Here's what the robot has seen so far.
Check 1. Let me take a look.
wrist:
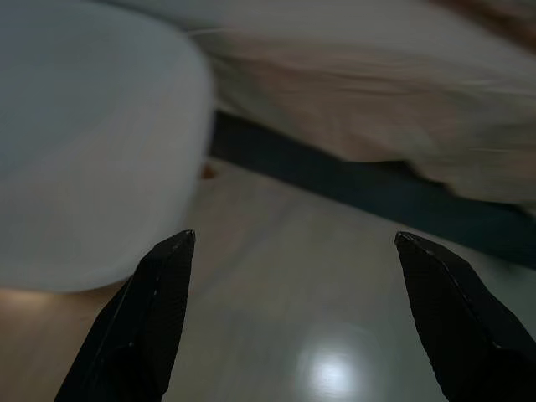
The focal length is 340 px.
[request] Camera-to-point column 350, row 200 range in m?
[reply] 0.834 m
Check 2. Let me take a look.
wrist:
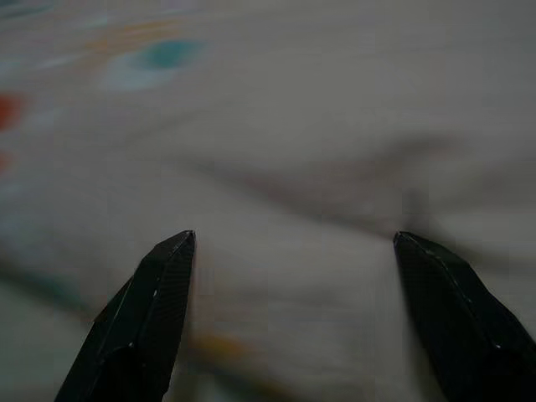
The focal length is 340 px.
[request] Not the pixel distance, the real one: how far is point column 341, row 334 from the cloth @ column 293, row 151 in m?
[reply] 0.058 m
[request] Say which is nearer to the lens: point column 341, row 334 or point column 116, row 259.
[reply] Point column 341, row 334
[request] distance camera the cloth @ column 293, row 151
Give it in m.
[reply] 0.113 m
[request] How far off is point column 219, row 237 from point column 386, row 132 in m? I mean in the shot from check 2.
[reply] 0.063 m
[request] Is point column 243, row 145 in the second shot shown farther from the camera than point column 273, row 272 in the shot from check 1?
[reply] No
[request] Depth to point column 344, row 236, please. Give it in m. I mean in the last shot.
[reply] 0.108 m
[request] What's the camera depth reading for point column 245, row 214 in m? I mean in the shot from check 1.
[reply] 0.869 m
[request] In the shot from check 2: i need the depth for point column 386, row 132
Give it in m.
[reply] 0.107 m
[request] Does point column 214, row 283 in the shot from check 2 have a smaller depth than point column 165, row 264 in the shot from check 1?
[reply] No
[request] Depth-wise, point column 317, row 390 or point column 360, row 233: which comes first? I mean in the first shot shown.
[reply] Point column 317, row 390
